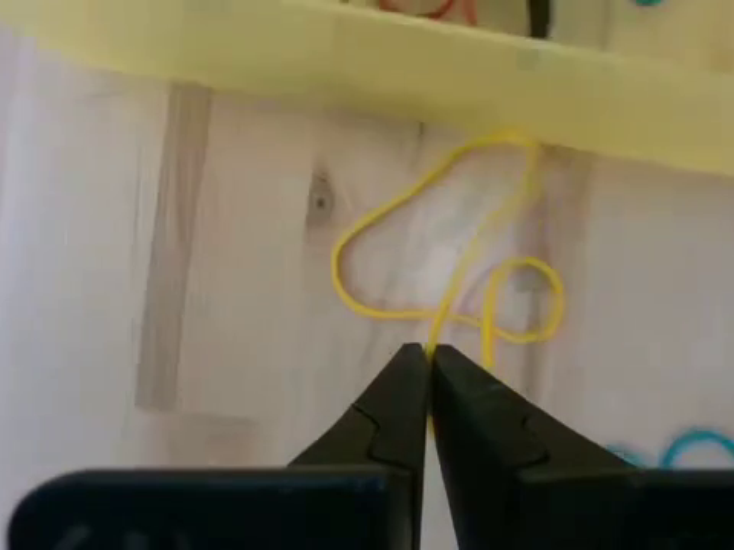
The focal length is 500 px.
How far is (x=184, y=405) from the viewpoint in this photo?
14.6 cm

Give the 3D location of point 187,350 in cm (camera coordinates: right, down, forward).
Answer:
(-5.3, 2.2, 14.6)

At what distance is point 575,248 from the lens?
0.499 ft

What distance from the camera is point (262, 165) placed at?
5.83 inches

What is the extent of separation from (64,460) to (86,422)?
13mm

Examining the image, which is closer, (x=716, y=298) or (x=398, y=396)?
(x=398, y=396)

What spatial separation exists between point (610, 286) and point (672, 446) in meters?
0.06

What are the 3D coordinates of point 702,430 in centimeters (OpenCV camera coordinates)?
(10.8, 5.0, 15.3)

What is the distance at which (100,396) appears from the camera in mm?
145

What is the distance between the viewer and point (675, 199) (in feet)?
0.51

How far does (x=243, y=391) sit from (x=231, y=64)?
9.2cm

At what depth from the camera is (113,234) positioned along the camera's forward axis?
0.478 ft

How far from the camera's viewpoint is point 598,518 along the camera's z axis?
39mm

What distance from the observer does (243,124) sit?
0.485ft

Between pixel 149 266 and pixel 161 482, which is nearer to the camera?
pixel 161 482

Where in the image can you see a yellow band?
(448, 243)

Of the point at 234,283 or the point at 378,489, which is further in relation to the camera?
the point at 234,283

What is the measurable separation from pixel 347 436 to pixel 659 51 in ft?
0.53
